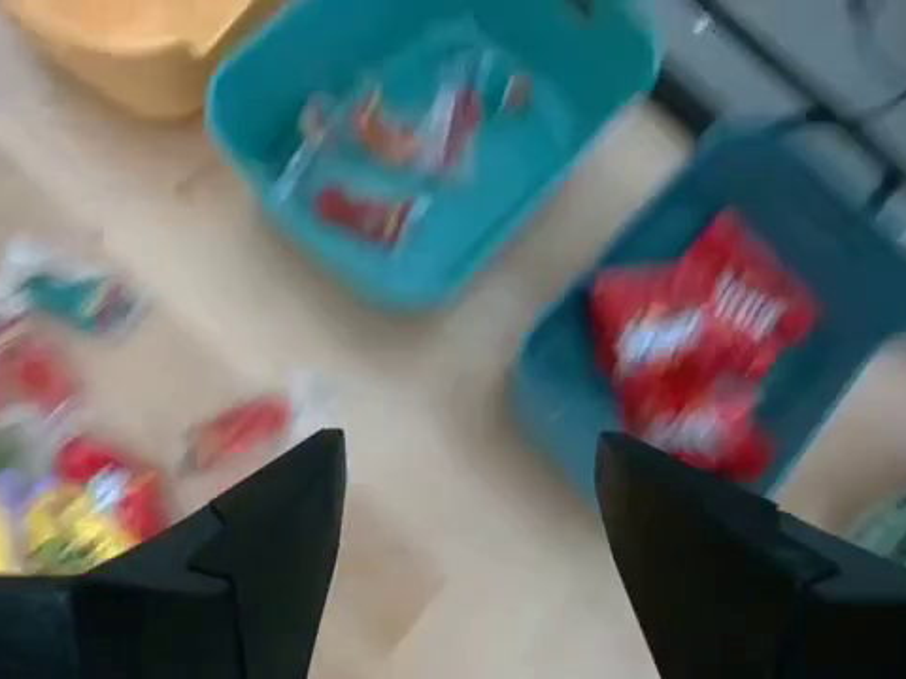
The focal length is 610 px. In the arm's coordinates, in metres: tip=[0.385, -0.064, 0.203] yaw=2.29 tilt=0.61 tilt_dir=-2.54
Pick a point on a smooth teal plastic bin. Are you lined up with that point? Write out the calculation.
Smooth teal plastic bin: at (578, 44)
Spot straight below the gripper: (401, 480)
Error right in the image ≈ 0.095 m
Error up in the image ≈ 0.234 m
Image right, in the arm's axes = (cos(yaw), sin(yaw)) = (cos(2.29), sin(2.29)) = (-0.659, 0.752)
Image up, in the arm's axes = (-sin(yaw), cos(yaw)) = (-0.752, -0.659)
Move = error right · image right + error up · image up = 0.095 · (-0.659, 0.752) + 0.234 · (-0.752, -0.659) = (-0.239, -0.083) m
New position = tip + move = (0.385, -0.064) + (-0.239, -0.083) = (0.146, -0.147) m
Distance to move = √((-0.239)² + (-0.083)²) = 0.253 m
Lined up (within 0.02 m)? 0.253 ≥ 0.02, so no
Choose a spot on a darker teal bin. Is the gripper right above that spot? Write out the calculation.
Darker teal bin: at (750, 172)
Spot straight below the gripper: (401, 480)
Error right in the image ≈ 0.183 m
Error up in the image ≈ 0.159 m
Image right, in the arm's axes = (cos(yaw), sin(yaw)) = (cos(2.29), sin(2.29)) = (-0.659, 0.752)
Image up, in the arm's axes = (-sin(yaw), cos(yaw)) = (-0.752, -0.659)
Move = error right · image right + error up · image up = 0.183 · (-0.659, 0.752) + 0.159 · (-0.752, -0.659) = (-0.240, 0.033) m
New position = tip + move = (0.385, -0.064) + (-0.240, 0.033) = (0.145, -0.031) m
Distance to move = √((-0.240)² + 0.033²) = 0.242 m
Lined up (within 0.02 m)? 0.242 ≥ 0.02, so no
